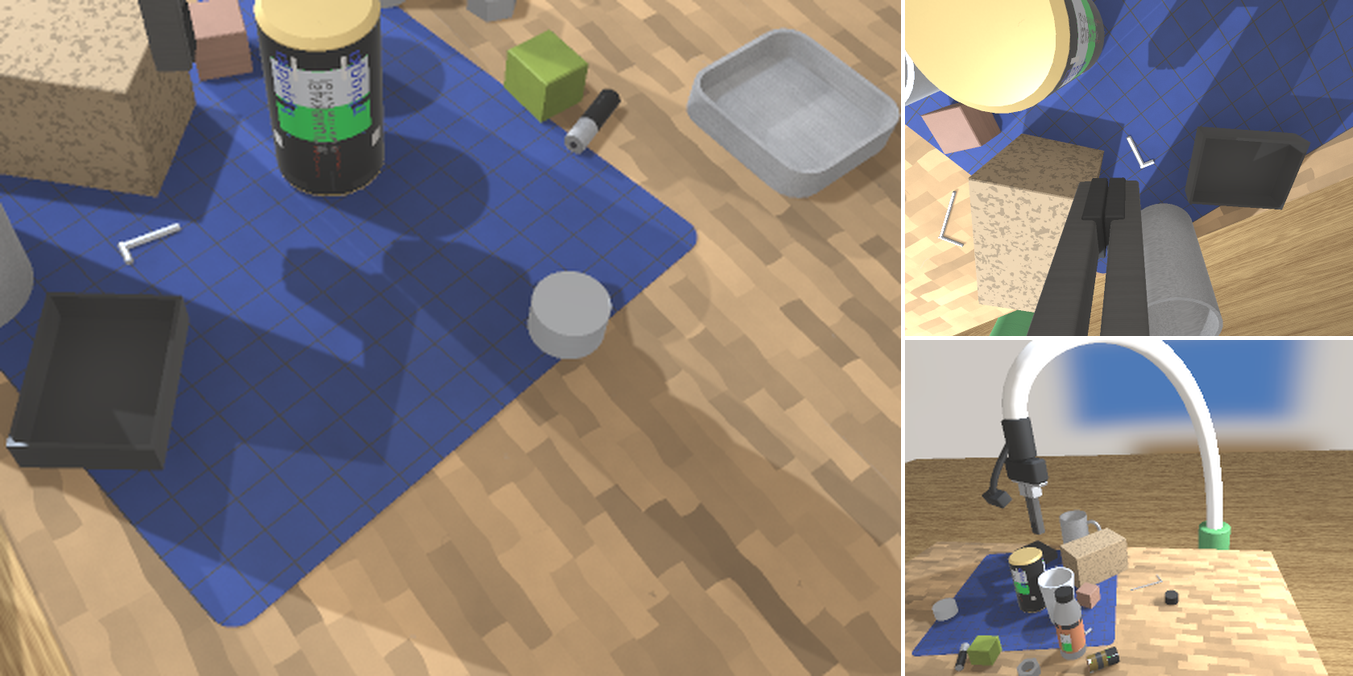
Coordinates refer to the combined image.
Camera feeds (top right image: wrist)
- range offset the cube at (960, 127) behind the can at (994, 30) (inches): 4.4
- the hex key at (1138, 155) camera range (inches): 9.4
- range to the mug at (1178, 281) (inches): 7.3
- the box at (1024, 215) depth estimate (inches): 6.8
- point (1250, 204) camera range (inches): 9.6
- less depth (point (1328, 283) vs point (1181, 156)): point (1181, 156)
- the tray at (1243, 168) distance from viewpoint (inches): 9.6
